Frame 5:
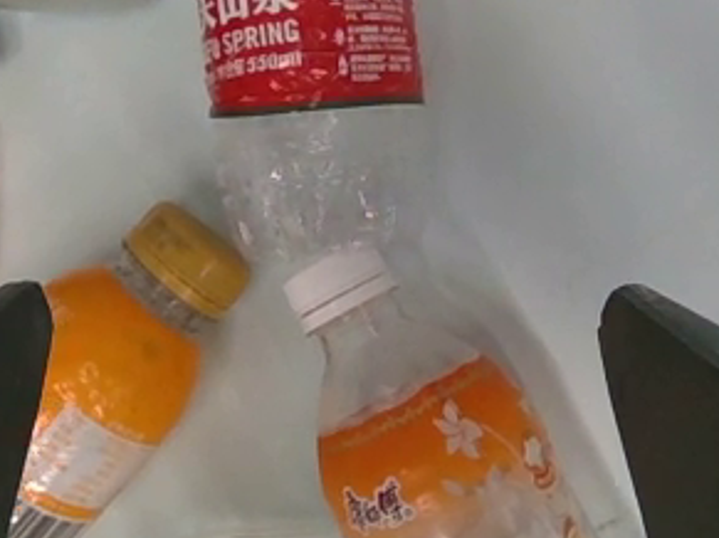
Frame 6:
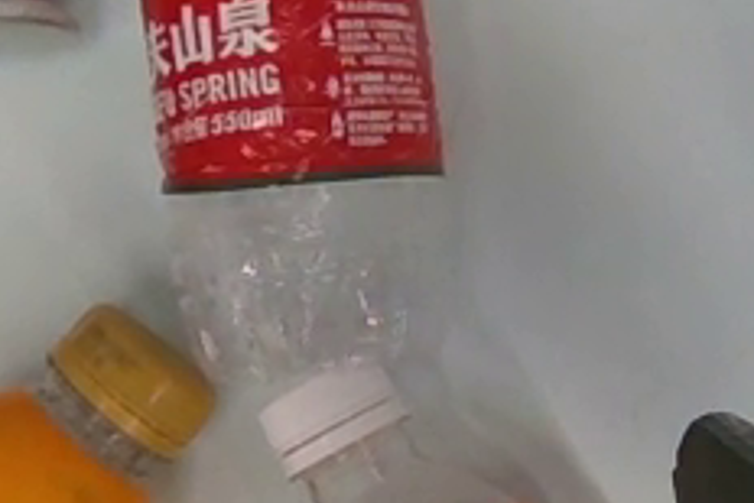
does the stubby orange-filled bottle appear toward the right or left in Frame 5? left
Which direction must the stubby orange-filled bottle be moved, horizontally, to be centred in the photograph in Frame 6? right
